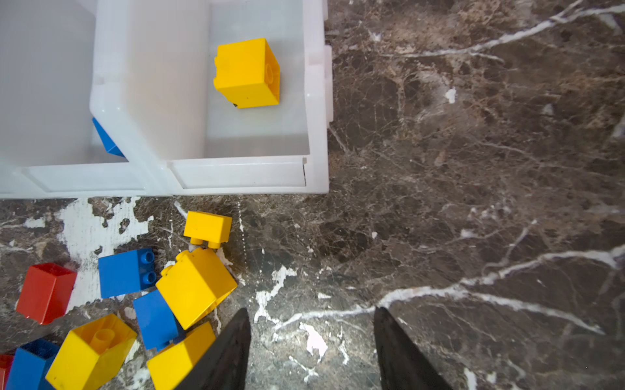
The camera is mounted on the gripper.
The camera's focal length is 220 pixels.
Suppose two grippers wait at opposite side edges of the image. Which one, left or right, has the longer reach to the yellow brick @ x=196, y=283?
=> right
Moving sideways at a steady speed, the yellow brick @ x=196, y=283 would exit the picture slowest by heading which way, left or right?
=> right
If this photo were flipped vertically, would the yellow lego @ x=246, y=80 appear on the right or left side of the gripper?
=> left
